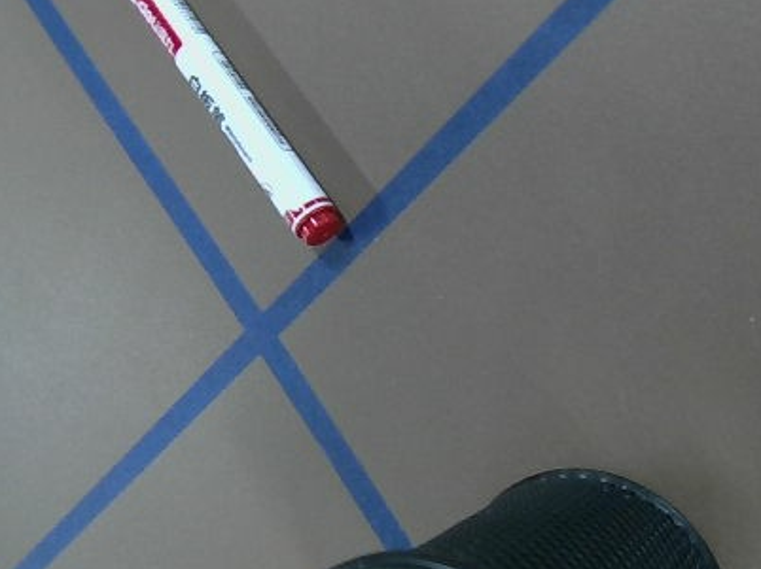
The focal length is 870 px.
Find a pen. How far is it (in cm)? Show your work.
Location: (298, 195)
Edges: (193, 91), (230, 65)
Size in pixels = √((230 − 193)² + (91 − 65)²) = 45 px
Real size ≈ 1.5 cm
Distance from the camera = focal length × real size ÷ size in pixels = 870 × 1.5 ÷ 45 = 29.0 cm
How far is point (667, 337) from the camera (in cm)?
23.8
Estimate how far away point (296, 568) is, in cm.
30.9
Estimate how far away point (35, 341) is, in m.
0.361
